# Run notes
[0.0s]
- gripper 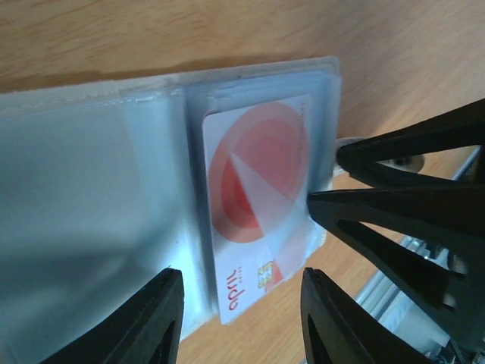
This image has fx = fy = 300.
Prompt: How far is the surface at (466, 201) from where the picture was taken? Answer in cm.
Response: Estimated at 8.7 centimetres.

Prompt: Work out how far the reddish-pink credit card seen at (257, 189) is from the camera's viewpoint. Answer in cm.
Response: Roughly 11.5 centimetres from the viewpoint.

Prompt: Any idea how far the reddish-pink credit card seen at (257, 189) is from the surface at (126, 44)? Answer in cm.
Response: ~6.6 centimetres

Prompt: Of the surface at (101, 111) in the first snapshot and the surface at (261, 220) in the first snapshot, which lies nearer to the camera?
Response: The surface at (101, 111) in the first snapshot sits closer.

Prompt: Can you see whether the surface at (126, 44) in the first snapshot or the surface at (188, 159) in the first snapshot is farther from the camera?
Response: It would be the surface at (188, 159) in the first snapshot.

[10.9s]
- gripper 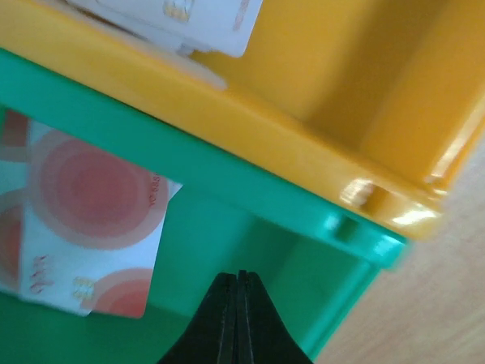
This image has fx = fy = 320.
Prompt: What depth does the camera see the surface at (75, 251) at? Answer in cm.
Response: The surface at (75, 251) sits about 12.6 centimetres away.

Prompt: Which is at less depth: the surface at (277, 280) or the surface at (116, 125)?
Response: The surface at (116, 125).

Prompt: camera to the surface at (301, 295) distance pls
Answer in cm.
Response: The depth is 13.9 centimetres.

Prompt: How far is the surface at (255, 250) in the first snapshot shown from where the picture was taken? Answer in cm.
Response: Approximately 12.3 centimetres.

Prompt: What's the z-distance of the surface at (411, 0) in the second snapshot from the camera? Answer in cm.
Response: I'd estimate 12.5 centimetres.

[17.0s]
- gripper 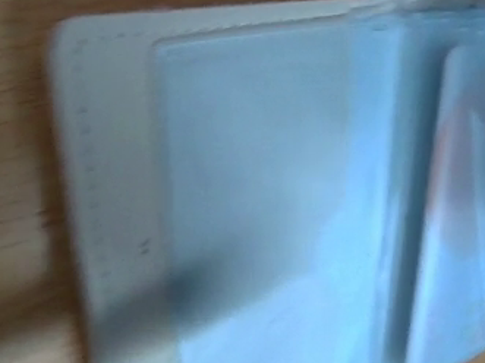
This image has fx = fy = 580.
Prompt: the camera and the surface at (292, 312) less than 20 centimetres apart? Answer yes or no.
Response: Yes.

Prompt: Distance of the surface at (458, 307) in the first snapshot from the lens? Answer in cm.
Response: 10.3 centimetres.

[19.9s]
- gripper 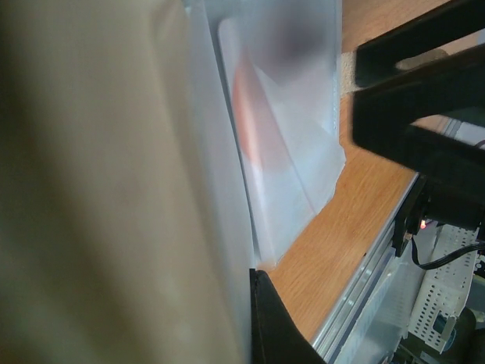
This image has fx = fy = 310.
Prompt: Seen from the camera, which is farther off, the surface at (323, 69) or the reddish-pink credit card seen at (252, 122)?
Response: The surface at (323, 69) is further away.

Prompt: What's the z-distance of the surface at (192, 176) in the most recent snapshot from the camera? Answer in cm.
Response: I'd say 8.4 centimetres.

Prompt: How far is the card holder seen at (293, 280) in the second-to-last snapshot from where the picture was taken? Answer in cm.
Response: I'd estimate 12.1 centimetres.

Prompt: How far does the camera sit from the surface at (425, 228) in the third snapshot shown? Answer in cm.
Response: That's 13.7 centimetres.

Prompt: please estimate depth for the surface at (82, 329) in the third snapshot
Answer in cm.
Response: 9.8 centimetres from the camera.

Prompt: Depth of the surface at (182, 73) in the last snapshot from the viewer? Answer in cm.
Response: About 7.4 centimetres from the camera.

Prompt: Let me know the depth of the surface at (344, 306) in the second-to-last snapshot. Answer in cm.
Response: 13.3 centimetres or so.

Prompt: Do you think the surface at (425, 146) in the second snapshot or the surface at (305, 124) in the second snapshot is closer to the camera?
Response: I'd say the surface at (425, 146) in the second snapshot.

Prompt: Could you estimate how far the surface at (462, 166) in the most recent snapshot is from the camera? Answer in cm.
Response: It's about 7.6 centimetres away.

